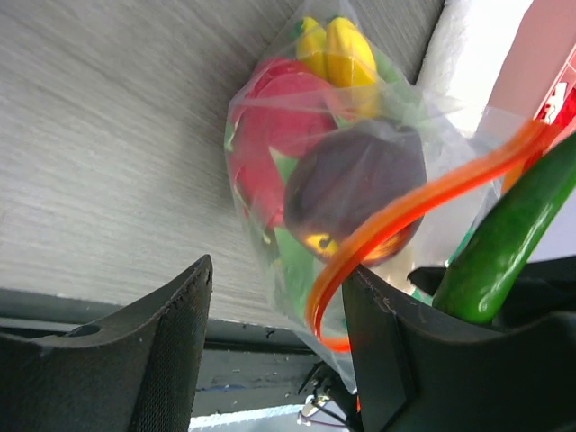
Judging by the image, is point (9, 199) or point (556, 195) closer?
point (556, 195)

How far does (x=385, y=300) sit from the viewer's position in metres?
0.10

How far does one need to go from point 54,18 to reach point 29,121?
0.06m

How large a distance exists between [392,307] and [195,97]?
0.720 ft

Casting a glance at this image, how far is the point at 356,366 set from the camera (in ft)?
0.39

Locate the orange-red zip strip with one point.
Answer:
(423,202)

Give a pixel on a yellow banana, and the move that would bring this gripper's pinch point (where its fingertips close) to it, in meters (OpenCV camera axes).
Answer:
(346,54), offset (0.043, -0.129, 0.090)

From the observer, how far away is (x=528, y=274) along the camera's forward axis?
7.25 inches

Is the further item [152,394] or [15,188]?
[15,188]

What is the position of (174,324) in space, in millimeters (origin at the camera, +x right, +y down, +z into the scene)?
(-30, 28, 93)

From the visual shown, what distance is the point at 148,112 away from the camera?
240 millimetres

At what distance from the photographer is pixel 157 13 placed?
0.21 metres

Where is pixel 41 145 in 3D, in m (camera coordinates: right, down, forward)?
(-0.150, -0.044, 0.213)

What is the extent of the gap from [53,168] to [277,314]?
0.31m

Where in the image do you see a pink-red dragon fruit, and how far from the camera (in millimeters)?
[280, 108], 229 millimeters

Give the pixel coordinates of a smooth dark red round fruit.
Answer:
(351,175)

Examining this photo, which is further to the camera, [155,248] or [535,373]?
[155,248]

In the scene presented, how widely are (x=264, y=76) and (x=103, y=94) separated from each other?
10.4cm

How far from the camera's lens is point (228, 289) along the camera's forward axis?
0.38 meters

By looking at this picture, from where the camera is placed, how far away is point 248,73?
0.27 metres

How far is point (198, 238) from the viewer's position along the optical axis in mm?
319
